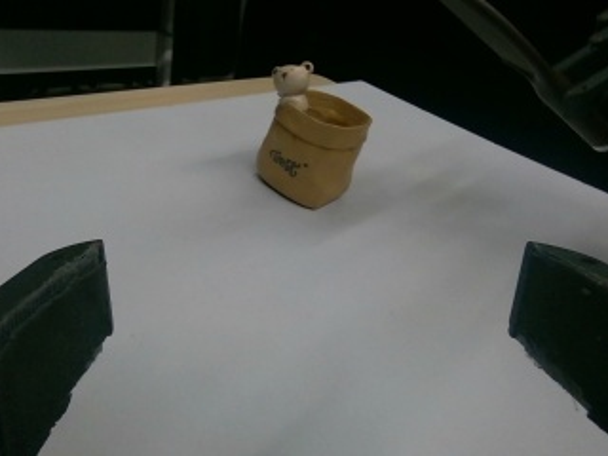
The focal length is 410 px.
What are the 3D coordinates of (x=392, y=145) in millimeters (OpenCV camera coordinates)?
(110, -104, 527)

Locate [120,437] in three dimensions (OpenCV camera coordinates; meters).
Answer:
(-0.080, 0.092, 0.173)

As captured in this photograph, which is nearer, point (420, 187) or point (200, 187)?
point (200, 187)

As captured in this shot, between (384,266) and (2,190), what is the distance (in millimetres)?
284

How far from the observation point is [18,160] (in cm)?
30.8

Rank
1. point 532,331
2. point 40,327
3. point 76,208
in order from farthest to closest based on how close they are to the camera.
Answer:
point 76,208
point 532,331
point 40,327

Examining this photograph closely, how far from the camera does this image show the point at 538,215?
46.4 centimetres

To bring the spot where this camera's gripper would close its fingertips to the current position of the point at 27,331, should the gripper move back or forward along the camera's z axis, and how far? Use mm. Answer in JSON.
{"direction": "back", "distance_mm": 55}

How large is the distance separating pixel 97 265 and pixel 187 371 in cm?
14.5

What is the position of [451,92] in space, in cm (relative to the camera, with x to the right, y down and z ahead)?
(48.1, -44.7, 139.1)

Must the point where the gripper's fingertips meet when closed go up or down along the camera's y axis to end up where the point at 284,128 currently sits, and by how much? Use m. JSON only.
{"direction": "up", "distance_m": 0.088}

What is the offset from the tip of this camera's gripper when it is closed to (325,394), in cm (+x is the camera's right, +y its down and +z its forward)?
(1.0, 8.1, 10.5)

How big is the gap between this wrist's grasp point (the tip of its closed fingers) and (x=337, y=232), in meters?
0.228

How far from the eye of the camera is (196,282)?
0.257 m

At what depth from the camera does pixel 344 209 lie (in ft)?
1.224

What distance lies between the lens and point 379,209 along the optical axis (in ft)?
1.274

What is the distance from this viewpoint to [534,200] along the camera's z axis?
49.5 centimetres

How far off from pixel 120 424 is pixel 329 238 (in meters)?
0.201

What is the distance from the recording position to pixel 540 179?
0.551 m

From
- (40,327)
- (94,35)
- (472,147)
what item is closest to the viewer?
(40,327)

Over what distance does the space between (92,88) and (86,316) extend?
88.38 inches

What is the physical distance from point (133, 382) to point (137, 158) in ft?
0.721

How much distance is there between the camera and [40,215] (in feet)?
0.876

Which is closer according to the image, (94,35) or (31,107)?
(31,107)

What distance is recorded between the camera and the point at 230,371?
0.214m

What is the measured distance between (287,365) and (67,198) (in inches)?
7.86

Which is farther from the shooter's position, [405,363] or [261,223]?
[261,223]
